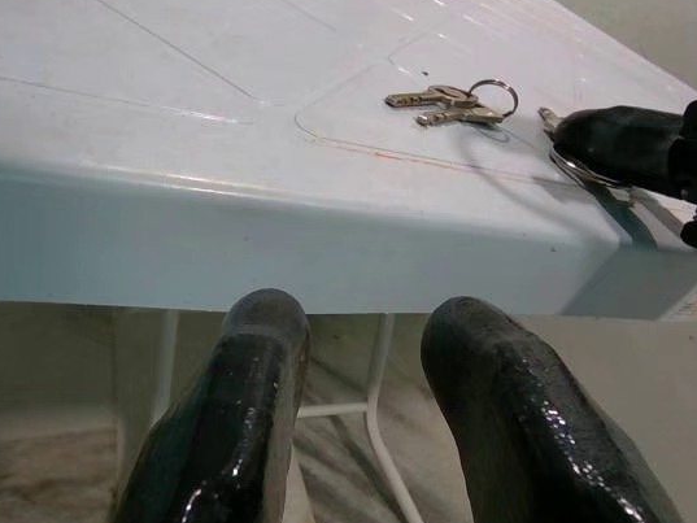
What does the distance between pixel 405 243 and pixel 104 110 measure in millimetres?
95

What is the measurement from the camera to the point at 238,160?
147 millimetres

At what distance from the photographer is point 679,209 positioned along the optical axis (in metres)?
0.260

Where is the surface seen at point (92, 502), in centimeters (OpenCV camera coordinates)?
(-39.5, 37.4, 78.8)

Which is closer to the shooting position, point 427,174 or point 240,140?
point 240,140

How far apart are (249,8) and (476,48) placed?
0.174m

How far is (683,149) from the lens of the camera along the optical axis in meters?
0.207

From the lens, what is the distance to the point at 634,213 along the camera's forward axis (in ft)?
0.761

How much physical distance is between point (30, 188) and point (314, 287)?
8.3 cm

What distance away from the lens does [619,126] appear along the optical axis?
0.761ft

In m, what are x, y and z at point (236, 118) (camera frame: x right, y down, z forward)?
(-0.035, -0.044, 0.164)

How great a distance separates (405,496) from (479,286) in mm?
795

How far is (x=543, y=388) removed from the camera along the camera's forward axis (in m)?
0.067

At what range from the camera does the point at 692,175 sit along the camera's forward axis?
0.206 m

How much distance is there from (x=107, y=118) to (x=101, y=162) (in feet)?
0.068

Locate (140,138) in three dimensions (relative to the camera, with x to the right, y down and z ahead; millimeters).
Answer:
(-54, -32, 136)

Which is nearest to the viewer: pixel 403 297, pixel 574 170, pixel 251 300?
pixel 251 300

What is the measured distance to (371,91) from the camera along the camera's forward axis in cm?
22.6

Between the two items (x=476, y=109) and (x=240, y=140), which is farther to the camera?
(x=476, y=109)

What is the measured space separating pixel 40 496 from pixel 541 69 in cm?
88.1

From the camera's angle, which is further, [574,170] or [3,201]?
[574,170]

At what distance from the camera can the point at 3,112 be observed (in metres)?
0.123

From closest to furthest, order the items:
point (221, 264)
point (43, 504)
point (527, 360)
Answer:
point (527, 360), point (221, 264), point (43, 504)
